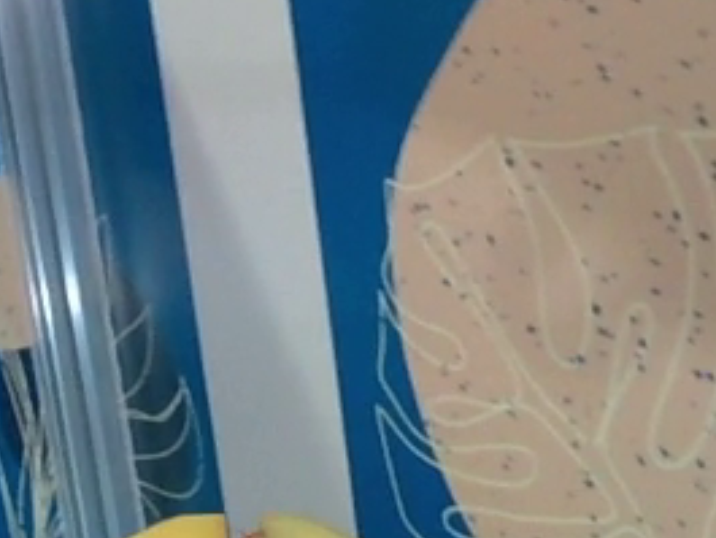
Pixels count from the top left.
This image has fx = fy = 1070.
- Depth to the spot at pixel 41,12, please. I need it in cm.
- roughly 56.9 centimeters
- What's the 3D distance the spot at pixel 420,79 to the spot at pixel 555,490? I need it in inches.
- roughly 5.5 inches
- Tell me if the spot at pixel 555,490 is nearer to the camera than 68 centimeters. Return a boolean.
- true
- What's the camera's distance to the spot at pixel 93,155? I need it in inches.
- roughly 22.7 inches
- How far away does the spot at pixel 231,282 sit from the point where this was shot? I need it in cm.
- roughly 48.5 centimeters
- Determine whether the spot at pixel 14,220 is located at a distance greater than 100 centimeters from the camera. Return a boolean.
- false
